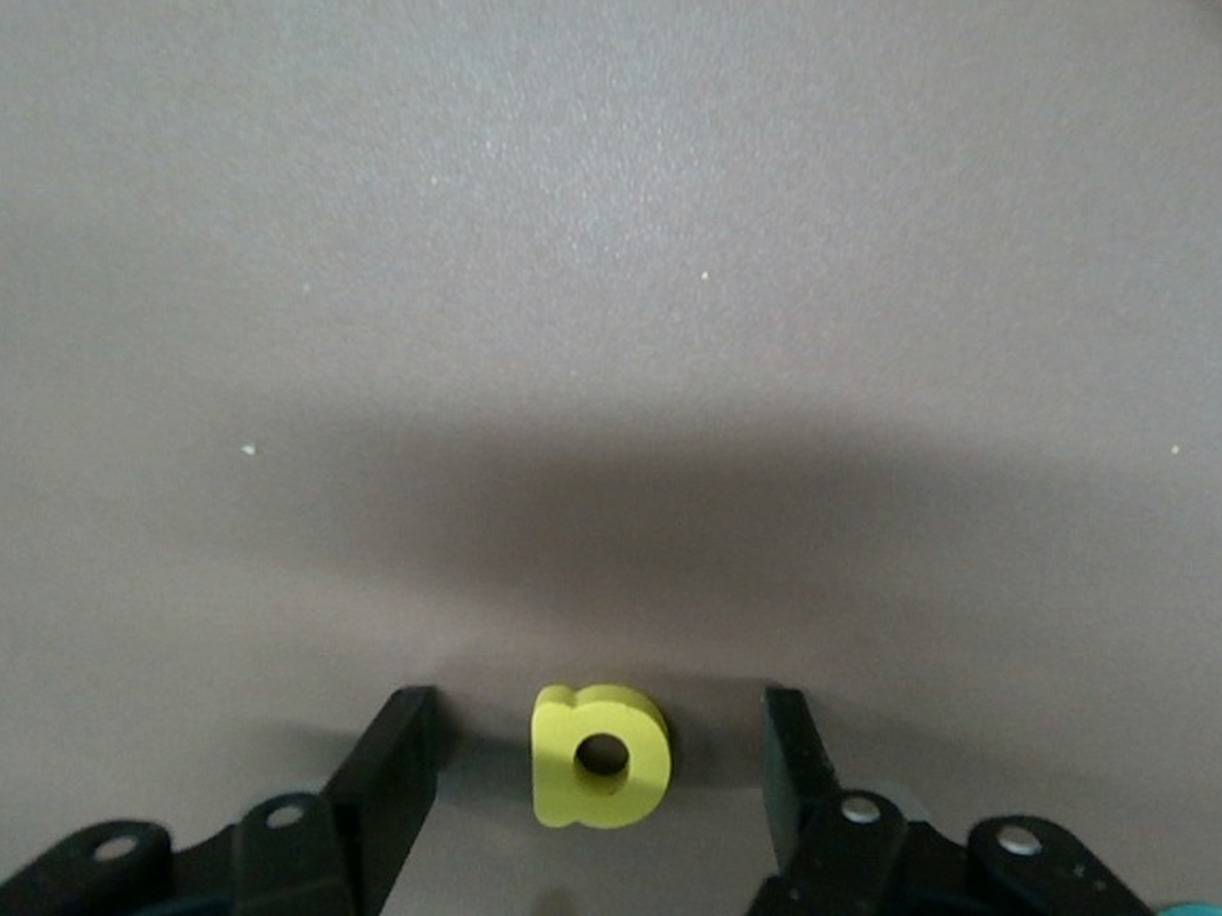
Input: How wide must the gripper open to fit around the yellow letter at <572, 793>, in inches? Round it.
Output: 1 inch
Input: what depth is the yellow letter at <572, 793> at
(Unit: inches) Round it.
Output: 6 inches
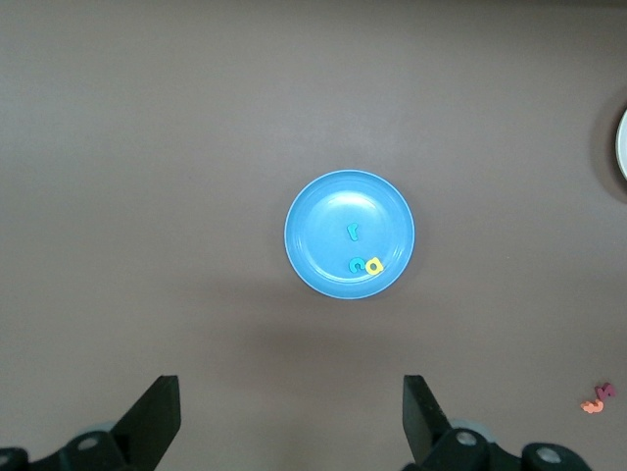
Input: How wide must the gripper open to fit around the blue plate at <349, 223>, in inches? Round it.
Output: 8 inches
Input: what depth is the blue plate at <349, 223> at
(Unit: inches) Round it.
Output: 23 inches
